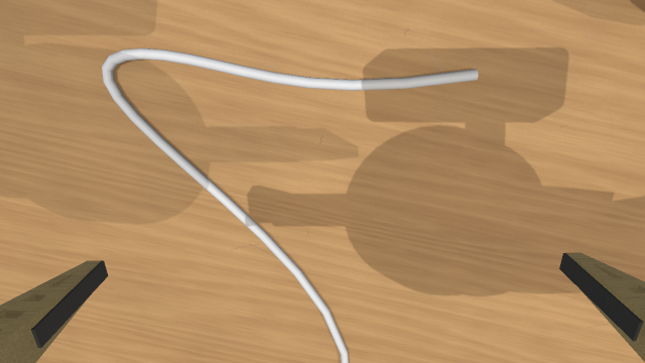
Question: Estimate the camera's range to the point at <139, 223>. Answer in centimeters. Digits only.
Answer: 17.7

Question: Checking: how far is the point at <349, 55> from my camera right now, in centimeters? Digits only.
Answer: 14.2

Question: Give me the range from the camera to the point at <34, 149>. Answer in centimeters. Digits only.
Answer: 16.6

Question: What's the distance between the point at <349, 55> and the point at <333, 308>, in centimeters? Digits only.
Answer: 12.4

